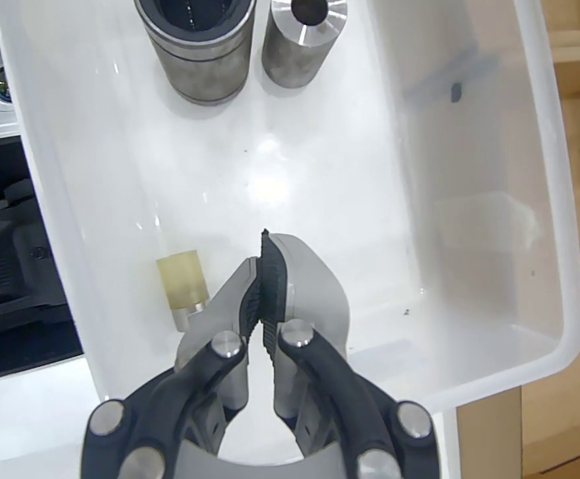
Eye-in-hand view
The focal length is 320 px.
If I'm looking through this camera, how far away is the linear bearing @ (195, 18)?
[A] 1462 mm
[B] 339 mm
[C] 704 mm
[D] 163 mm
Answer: [D]
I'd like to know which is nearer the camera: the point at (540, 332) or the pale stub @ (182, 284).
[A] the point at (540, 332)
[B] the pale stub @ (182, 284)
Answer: [A]
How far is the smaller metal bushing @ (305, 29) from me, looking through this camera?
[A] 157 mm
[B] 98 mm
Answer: [A]
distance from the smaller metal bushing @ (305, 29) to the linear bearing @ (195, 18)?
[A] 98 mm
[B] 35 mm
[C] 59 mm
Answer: [C]
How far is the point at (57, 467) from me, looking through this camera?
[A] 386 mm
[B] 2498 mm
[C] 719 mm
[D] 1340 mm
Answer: [C]
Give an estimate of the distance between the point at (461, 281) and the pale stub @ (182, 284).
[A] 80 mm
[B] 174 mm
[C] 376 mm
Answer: [B]
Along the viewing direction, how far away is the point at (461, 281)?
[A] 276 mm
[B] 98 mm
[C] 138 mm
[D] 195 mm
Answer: [D]
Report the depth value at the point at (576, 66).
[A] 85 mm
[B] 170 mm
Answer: [B]
